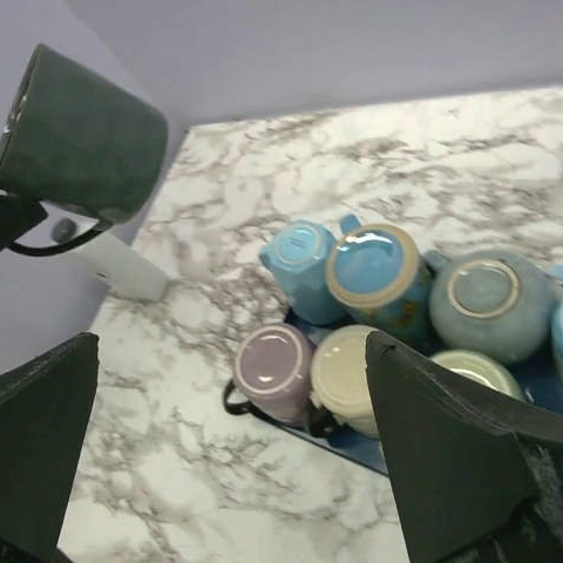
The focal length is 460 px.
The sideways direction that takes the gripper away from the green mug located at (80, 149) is right.
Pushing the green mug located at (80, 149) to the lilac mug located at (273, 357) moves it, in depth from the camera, farther
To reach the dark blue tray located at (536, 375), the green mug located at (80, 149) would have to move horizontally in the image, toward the right.
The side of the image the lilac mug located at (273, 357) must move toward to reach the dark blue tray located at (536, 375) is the right.
